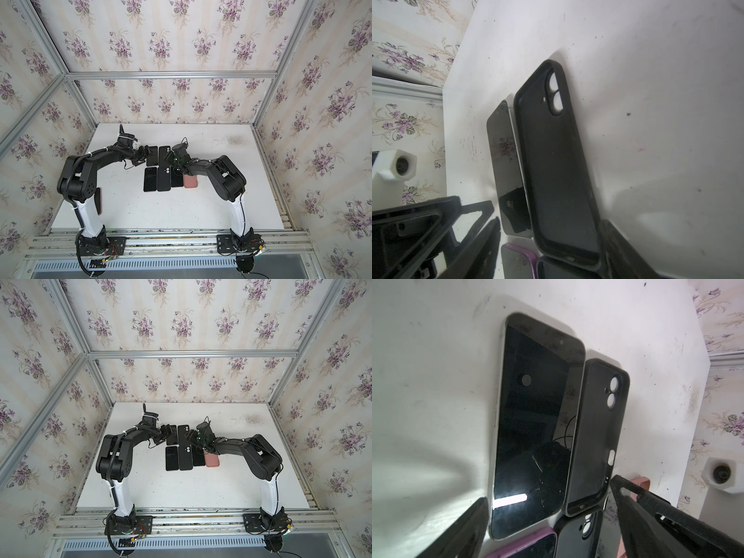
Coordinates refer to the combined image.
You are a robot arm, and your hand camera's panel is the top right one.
the surface at (383,55) depth from viewpoint - 0.401 metres
Distance (the phone case @ (555,169), the surface at (383,55)) - 0.606 metres
camera range to the surface at (414,264) - 0.103 metres
farther from lens, the surface at (569,127) or the surface at (677,161) - The surface at (569,127)
the phone case @ (555,169) distance to camera - 0.136 metres
